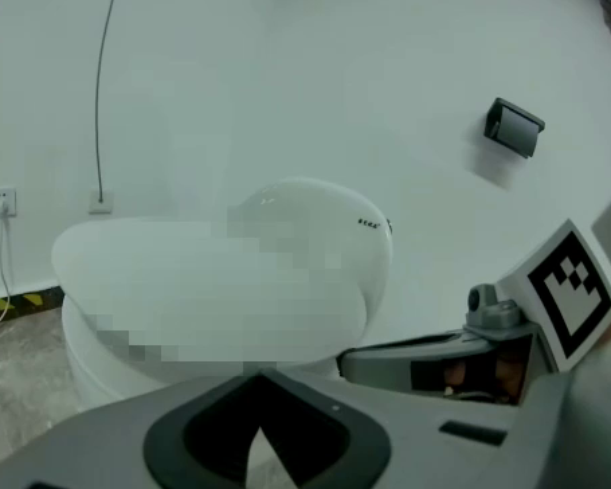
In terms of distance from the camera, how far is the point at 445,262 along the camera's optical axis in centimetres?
66.0

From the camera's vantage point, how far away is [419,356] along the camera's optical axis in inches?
4.34

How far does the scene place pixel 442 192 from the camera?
2.154ft

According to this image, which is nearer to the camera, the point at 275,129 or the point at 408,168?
the point at 408,168

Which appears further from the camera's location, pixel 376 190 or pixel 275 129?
pixel 275 129

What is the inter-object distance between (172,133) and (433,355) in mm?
976

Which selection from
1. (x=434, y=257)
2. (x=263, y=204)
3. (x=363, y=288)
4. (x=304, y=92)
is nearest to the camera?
(x=363, y=288)

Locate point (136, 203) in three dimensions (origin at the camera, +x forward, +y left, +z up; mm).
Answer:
(628, 652, 186)

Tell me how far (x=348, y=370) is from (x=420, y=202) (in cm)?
69.6

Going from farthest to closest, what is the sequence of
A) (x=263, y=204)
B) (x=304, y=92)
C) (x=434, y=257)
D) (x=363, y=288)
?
(x=304, y=92), (x=434, y=257), (x=263, y=204), (x=363, y=288)

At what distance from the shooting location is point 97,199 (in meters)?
0.484

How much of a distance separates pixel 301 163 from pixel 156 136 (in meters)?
0.592

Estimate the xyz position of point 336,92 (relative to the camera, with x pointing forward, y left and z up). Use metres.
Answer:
(0.760, -0.148, 0.623)

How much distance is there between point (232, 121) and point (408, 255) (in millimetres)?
985

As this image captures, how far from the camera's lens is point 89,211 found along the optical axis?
466 millimetres

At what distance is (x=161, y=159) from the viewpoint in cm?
67.0

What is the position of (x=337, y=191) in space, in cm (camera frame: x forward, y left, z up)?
(52.1, -8.3, 13.4)

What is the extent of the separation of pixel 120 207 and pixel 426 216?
1.109 meters

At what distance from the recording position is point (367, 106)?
72.5cm

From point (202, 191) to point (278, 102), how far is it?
0.557 m

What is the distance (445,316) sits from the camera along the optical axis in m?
0.657

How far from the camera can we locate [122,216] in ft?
1.939

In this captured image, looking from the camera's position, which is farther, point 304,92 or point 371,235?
point 304,92
